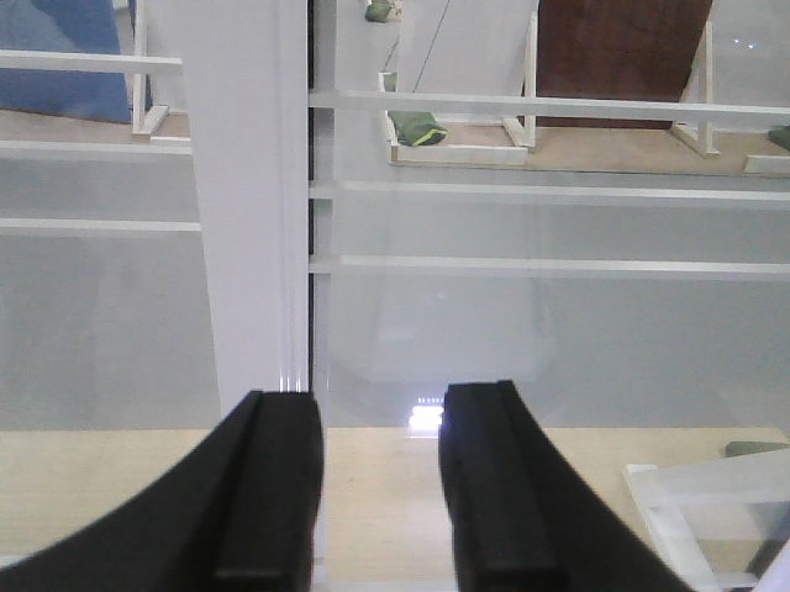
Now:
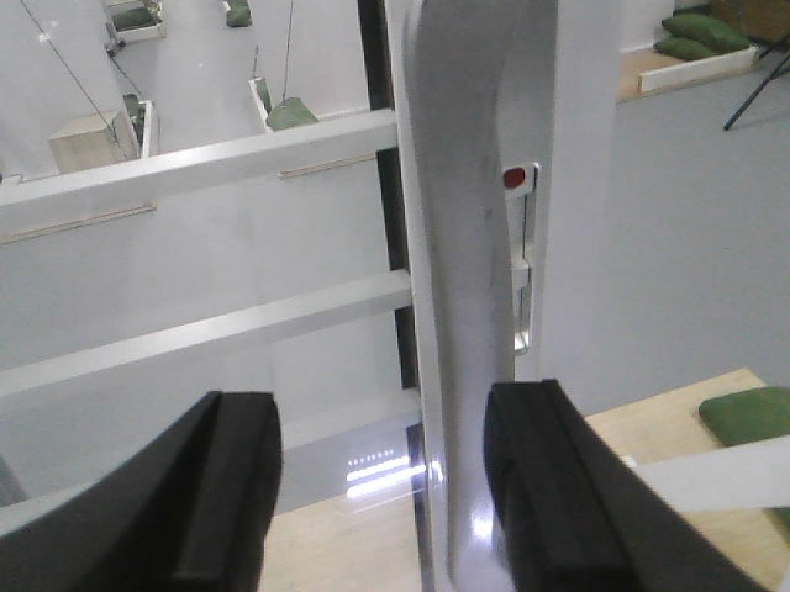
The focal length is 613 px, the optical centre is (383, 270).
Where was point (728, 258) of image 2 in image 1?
[788, 340]
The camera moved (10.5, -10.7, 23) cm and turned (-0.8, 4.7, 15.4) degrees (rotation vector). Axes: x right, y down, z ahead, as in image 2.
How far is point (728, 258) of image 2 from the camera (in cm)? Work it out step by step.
Match in image 1: (788, 340)
Lens distortion: small
Without the rotation = (788, 340) rotated by (0.8, -4.7, -15.4) degrees = (722, 230)
Disparity in y = 230 − 258 = -28 px
Pixels from centre = 230 − 270 = -40 px
Depth = (focal length × move down − pixels from centre × move ahead) ÷ disparity = (613 × (-10.7) − (-40) × 23) ÷ (-28) = (-6559.1 − (-920)) ÷ (-28) = -5639.1 ÷ (-28) = 201.4 cm
